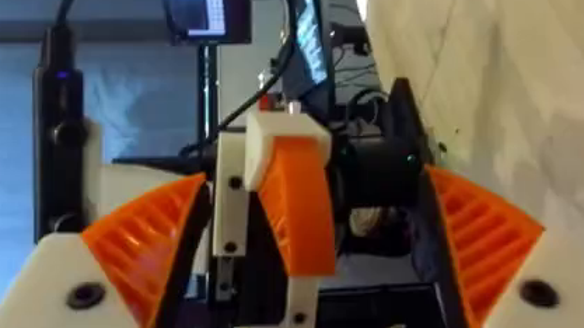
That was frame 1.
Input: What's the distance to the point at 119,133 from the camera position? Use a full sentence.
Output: The z-distance from the camera to the point at 119,133 is 7.7 ft.
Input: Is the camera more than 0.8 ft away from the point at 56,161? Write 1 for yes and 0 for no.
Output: 1
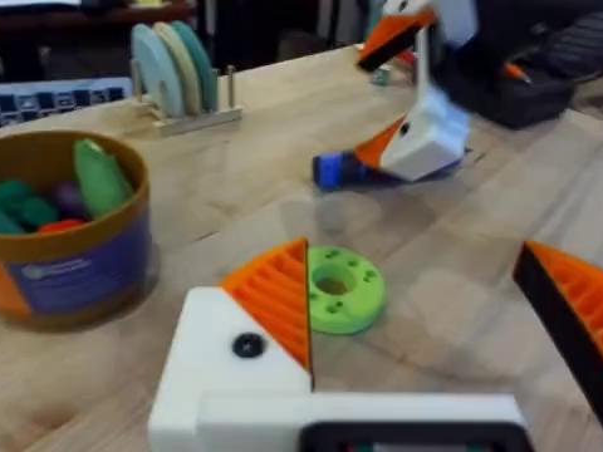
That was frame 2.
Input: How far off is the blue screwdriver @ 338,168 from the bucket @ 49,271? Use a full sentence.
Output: From the bucket @ 49,271 to the blue screwdriver @ 338,168 it is 1.0 ft.
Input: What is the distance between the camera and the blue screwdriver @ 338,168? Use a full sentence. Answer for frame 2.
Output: Along the camera's viewing axis, the blue screwdriver @ 338,168 is 1.7 ft out.
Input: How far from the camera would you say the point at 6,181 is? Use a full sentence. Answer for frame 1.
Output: The depth of the point at 6,181 is 7.0 ft.
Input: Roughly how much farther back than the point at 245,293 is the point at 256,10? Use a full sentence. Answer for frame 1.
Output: With the point at 245,293 set to zero depth, the point at 256,10 sits at 7.9 ft.
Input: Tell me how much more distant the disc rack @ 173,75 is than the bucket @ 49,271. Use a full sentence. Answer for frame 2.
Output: The distance from the camera to the disc rack @ 173,75 exceeds that to the bucket @ 49,271 by 0.8 ft.
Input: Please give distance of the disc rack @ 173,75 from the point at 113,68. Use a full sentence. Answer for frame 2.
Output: The disc rack @ 173,75 and the point at 113,68 sit about 3.7 ft from each other.
